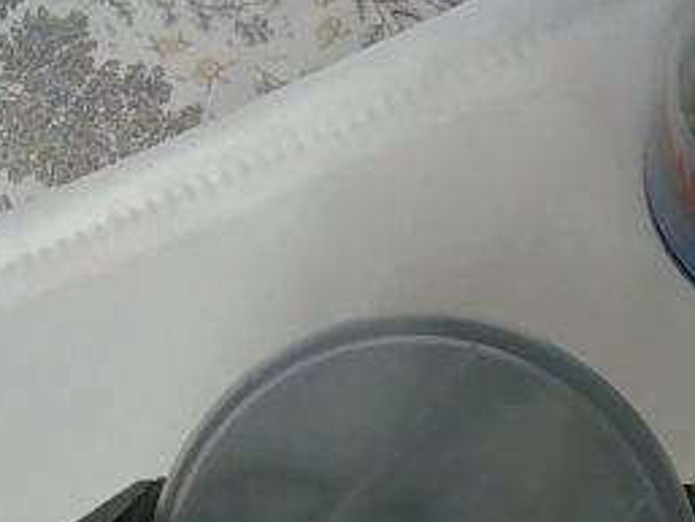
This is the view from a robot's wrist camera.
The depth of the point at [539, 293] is 20.5 centimeters.
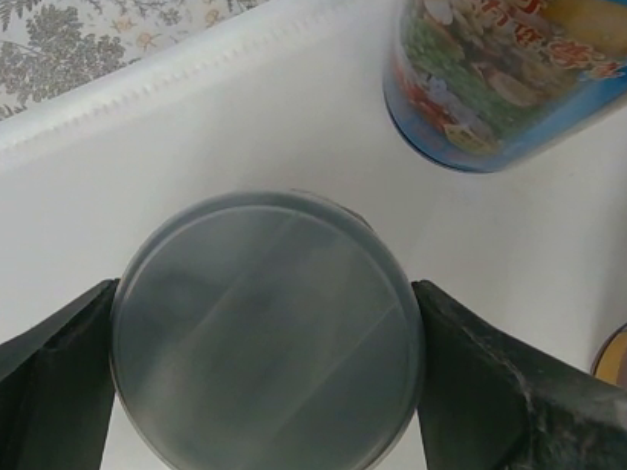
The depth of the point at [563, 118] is 13.7 centimeters.
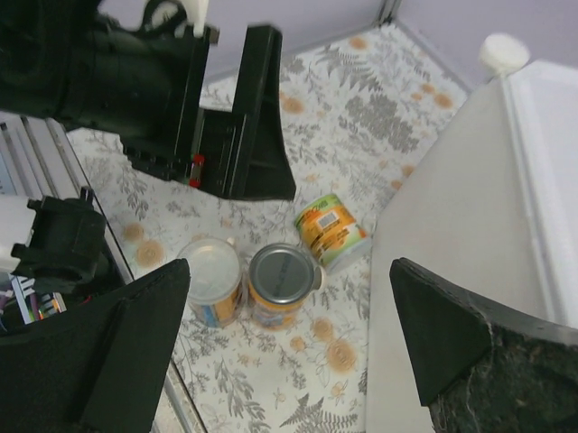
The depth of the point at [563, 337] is 6.5 centimeters.
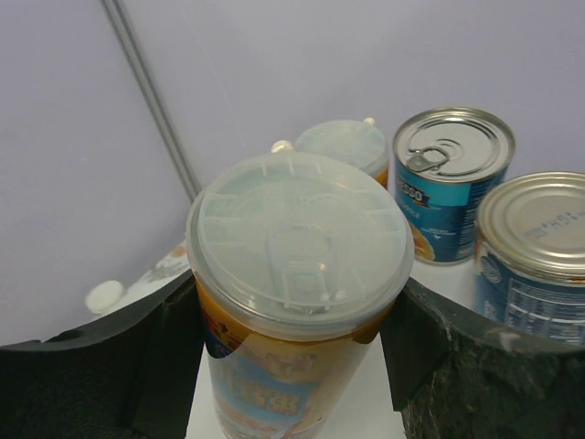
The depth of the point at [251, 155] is 73.5 centimeters.
